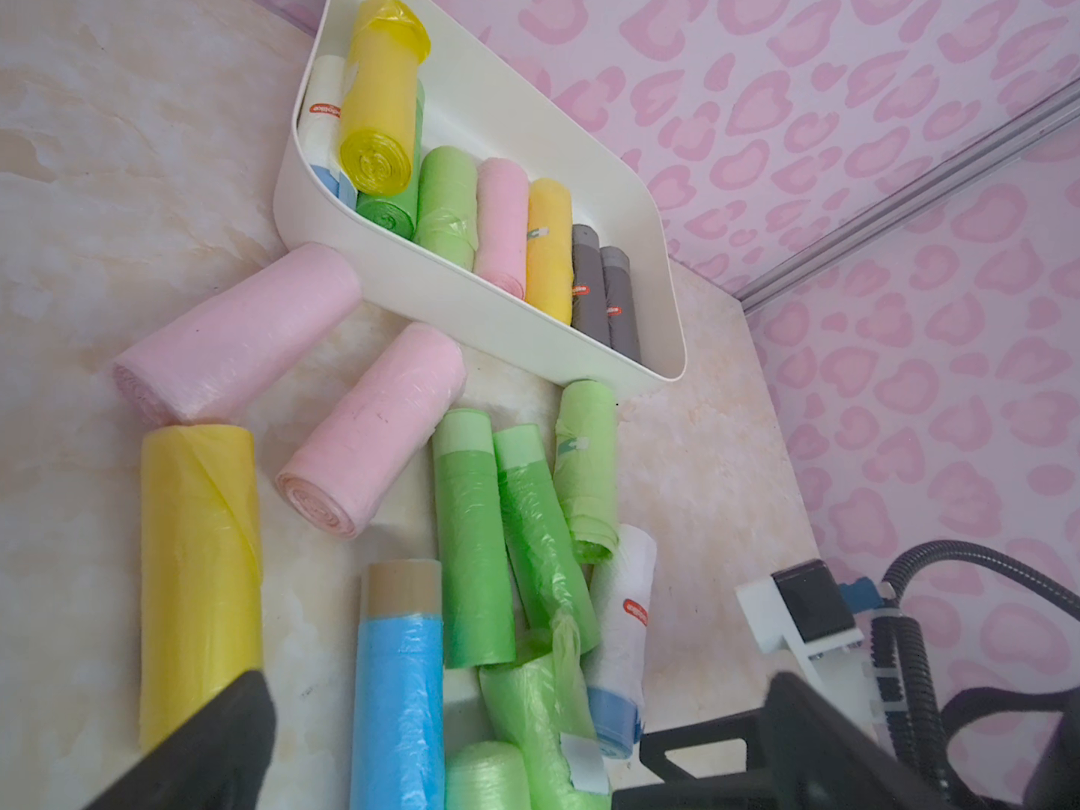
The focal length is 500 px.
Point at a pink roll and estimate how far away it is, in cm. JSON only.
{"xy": [200, 366], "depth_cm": 23.2}
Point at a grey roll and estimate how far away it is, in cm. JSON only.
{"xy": [589, 294], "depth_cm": 47.1}
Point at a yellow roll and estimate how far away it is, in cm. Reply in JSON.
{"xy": [200, 487], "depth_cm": 21.4}
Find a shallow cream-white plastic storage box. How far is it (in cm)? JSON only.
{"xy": [484, 113], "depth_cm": 48.2}
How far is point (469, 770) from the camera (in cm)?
24.7
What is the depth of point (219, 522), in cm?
21.5
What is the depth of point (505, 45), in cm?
48.5
